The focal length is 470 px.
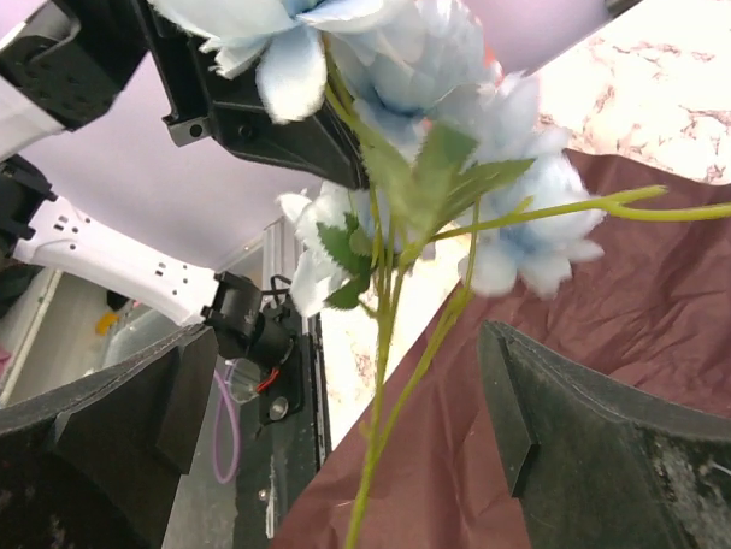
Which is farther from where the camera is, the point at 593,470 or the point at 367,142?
the point at 367,142

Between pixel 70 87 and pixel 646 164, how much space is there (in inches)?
19.78

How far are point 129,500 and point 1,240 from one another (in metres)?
0.45

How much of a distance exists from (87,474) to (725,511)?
0.301 ft

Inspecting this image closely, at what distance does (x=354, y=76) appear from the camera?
0.640 ft

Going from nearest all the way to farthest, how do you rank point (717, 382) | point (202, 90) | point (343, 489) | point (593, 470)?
1. point (593, 470)
2. point (202, 90)
3. point (717, 382)
4. point (343, 489)

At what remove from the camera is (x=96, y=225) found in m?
0.49

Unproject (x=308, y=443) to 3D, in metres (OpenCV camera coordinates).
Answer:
(-0.066, 0.196, 0.547)

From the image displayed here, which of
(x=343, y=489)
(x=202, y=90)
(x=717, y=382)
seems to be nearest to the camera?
(x=202, y=90)

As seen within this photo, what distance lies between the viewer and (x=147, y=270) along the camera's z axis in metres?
0.51

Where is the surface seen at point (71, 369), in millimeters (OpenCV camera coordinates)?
(-1448, 466, 2299)

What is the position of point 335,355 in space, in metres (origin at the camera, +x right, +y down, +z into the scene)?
(-0.038, 0.103, 0.600)

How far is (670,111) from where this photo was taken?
491mm

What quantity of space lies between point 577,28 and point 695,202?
38.1 cm

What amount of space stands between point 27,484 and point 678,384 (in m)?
0.41

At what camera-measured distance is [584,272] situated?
17.54 inches

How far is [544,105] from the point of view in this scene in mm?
608

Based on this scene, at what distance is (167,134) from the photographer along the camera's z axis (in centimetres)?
71.5

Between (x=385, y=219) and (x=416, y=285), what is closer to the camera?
(x=385, y=219)

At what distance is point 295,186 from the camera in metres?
0.82

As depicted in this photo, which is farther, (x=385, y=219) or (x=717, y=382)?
(x=717, y=382)

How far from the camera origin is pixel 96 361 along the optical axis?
1.03m

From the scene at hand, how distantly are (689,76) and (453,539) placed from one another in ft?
1.72
